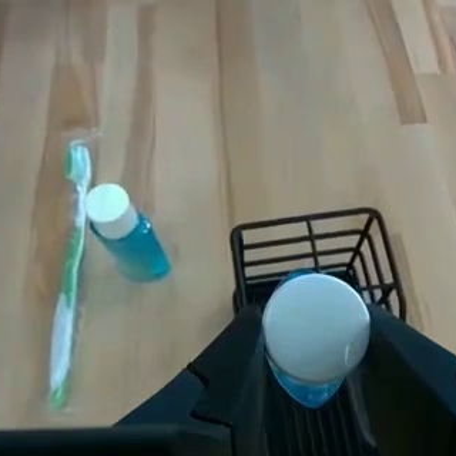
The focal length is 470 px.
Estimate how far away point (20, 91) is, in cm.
37.6
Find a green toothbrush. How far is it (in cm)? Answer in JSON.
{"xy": [80, 154], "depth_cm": 34.0}
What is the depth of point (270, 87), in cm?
38.3
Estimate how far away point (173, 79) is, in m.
0.385
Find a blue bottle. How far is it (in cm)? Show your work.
Pixel: (121, 227)
Endpoints: (107, 247), (147, 219)
Size in the image = √((147 − 107)² + (247 − 219)²) = 49 px
Physical size ≈ 2.7 cm
Distance from the camera = focal length × physical size ÷ size in the image = 470 × 2.7 ÷ 49 = 25.9 cm
